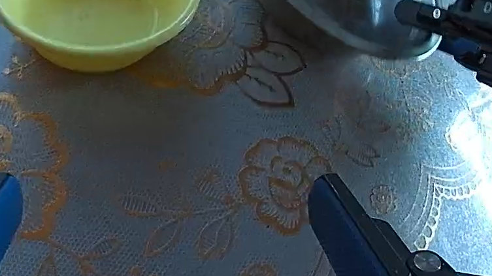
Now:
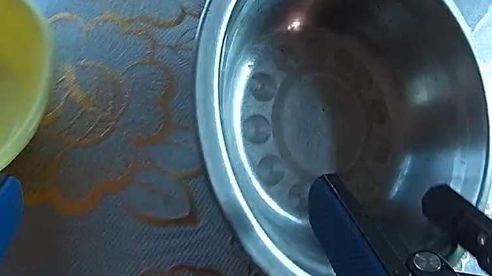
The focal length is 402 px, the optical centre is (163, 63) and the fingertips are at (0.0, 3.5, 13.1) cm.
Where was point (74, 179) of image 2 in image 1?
[201, 71]
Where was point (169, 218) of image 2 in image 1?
[274, 102]
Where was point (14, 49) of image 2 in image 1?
out of view
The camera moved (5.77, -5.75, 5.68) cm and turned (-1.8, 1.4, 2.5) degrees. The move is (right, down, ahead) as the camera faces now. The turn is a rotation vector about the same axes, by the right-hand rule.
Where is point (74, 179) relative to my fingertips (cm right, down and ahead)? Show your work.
Match in image 1: (201, 71)
Lens distortion: small
Corrected for the turn = (201, 71) rotated by (1.8, -1.4, -2.5) degrees = (191, 57)
Disparity in y = 57 − 179 = -122 px
Pixels from centre = 57 − 63 = -6 px
Depth = (focal length × move down − pixels from centre × move ahead) / disparity = (402 × (-5.75) − (-6) × 5.68) / (-122) = (-2311.5 − (-34.08)) / (-122) = -2277.42 / (-122) = 18.7 cm
Right of the camera ≈ -4.3 cm
Down from the camera ≈ 5.7 cm
From the fingertips = (right, down, depth) − fingertips = (-4.3, 5.7, 18.7) − (0.0, 3.5, 13.1) = (-4.3, 2.2, 5.6) cm
Is that point where the fingertips would close? no
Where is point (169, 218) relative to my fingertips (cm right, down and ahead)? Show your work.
Match in image 1: (274, 102)
Lens distortion: small
Corrected for the turn = (274, 102) rotated by (1.8, -1.4, -2.5) degrees = (265, 84)
Disparity in y = 84 − 218 = -134 px
Pixels from centre = 84 − 63 = 21 px
Depth = (focal length × move down − pixels from centre × move ahead) / disparity = (402 × (-5.75) − 21 × 5.68) / (-134) = (-2311.5 − 119.28) / (-134) = -2430.78 / (-134) = 18.1 cm
Right of the camera ≈ 0.3 cm
Down from the camera ≈ 7.4 cm
From the fingertips = (right, down, depth) − fingertips = (0.3, 7.4, 18.1) − (0.0, 3.5, 13.1) = (0.3, 3.9, 5.0) cm
Is that point where the fingertips would close? no
